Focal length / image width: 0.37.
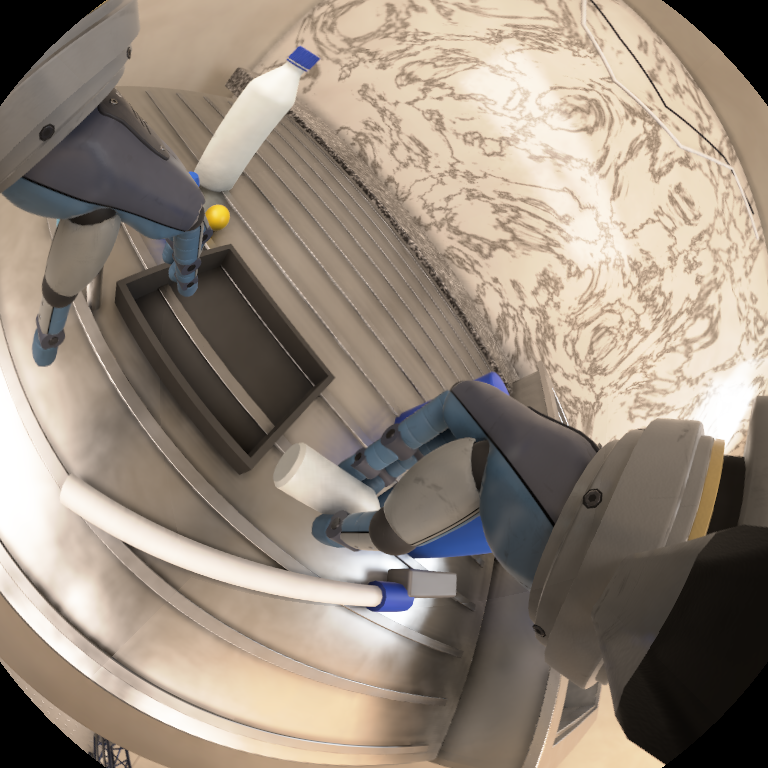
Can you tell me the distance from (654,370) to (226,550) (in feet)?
4.487

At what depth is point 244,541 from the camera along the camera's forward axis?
0.572 ft

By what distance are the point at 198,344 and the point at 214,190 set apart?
24.3cm

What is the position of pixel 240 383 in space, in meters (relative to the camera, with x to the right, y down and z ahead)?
(-0.124, 0.000, 0.226)

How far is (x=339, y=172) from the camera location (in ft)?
2.059

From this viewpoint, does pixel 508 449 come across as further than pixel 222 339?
No

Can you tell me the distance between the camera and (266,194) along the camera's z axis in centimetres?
34.7

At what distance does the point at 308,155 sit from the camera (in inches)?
21.20

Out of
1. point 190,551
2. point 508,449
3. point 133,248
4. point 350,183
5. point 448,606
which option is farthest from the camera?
point 350,183

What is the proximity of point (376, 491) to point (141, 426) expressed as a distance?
0.167 meters

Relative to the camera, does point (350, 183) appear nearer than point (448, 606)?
No

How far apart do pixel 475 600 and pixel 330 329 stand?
45.1 centimetres

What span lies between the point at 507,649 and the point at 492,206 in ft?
3.639

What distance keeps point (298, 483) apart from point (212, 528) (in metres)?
0.119

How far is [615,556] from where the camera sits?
1.05 inches

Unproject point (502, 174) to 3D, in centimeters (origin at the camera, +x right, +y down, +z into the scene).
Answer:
(38.1, -67.4, 69.1)

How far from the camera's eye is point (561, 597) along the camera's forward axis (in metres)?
0.033

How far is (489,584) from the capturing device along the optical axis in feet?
1.248

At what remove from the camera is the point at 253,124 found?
0.206 m

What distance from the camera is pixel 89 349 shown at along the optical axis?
130 millimetres

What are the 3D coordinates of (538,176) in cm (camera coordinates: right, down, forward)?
(49.4, -66.3, 64.9)

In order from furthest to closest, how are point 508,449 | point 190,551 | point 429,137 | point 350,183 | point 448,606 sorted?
point 429,137 > point 350,183 > point 448,606 > point 190,551 > point 508,449

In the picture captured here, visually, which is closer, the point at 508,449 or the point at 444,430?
the point at 508,449
